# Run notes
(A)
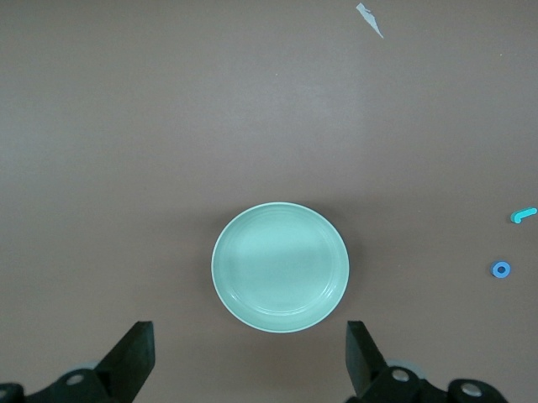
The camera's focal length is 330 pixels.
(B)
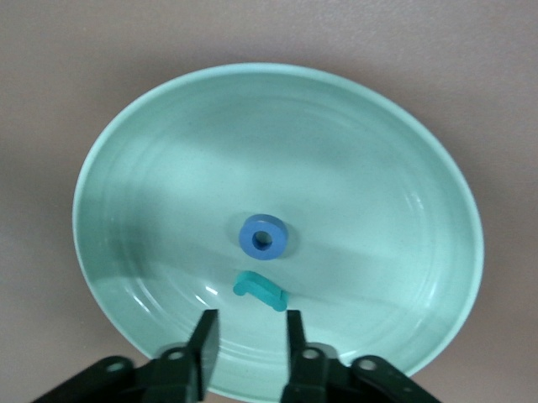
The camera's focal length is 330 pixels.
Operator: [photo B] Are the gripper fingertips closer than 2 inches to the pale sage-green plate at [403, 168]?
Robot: no
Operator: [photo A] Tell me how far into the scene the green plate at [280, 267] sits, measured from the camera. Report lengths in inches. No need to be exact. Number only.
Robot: 19
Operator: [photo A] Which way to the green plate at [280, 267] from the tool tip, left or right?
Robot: right
